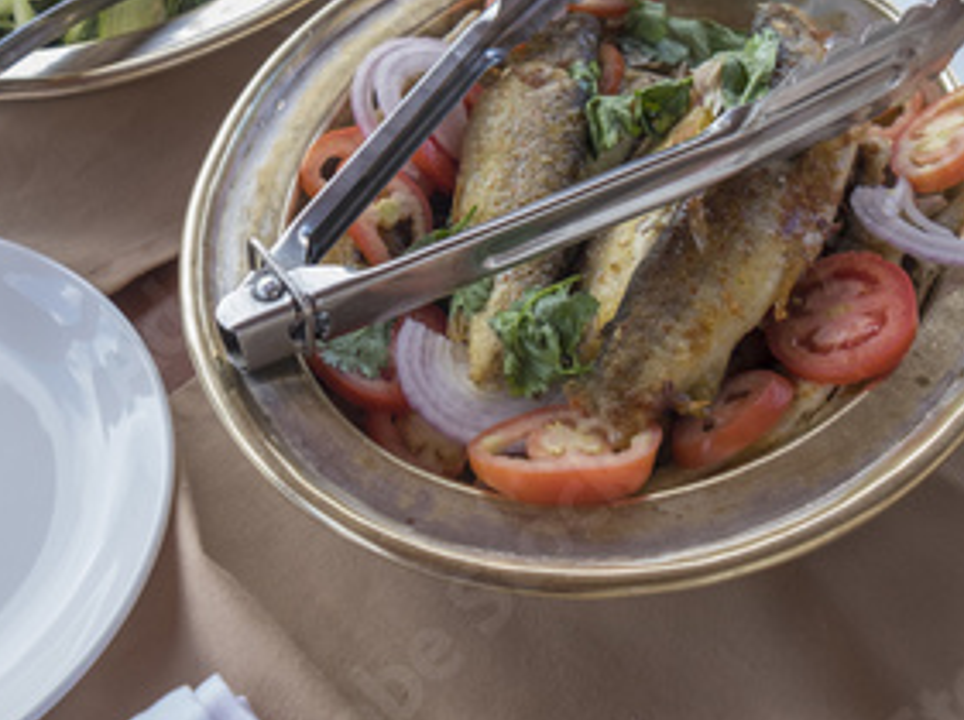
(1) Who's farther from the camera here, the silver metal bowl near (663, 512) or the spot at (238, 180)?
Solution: spot at (238, 180)
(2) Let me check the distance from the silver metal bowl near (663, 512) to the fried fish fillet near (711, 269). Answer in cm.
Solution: 8.4
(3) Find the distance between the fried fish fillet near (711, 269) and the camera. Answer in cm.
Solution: 48.9
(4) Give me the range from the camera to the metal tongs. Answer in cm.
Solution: 47.4
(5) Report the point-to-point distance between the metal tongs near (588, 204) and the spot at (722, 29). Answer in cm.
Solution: 15.6
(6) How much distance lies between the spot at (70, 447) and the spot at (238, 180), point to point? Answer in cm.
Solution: 11.2
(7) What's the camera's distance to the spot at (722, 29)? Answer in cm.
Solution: 59.4
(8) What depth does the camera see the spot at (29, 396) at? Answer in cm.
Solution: 53.3
